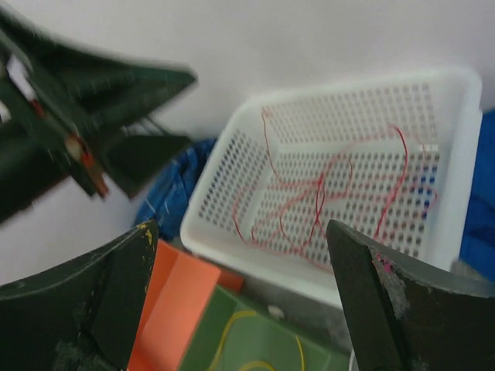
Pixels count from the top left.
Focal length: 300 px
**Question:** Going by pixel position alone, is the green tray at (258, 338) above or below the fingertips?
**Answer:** In the shot, the green tray at (258, 338) is below the fingertips.

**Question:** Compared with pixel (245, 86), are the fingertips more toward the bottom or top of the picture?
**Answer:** The fingertips are closer to the bottom edge than pixel (245, 86).

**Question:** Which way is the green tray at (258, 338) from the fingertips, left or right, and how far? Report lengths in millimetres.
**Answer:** For the green tray at (258, 338): 19 mm right.

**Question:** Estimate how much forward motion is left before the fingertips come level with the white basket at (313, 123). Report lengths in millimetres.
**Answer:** Close to 296 mm.

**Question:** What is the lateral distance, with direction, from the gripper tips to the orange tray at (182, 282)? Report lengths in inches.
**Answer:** Roughly 4.4 in left for the orange tray at (182, 282).

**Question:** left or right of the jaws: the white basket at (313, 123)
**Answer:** From what I can see, right.

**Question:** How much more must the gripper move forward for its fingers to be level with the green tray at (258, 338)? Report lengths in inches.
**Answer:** Roughly 1.1 in.

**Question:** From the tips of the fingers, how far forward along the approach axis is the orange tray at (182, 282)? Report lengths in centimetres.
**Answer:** 14.5 cm forward.

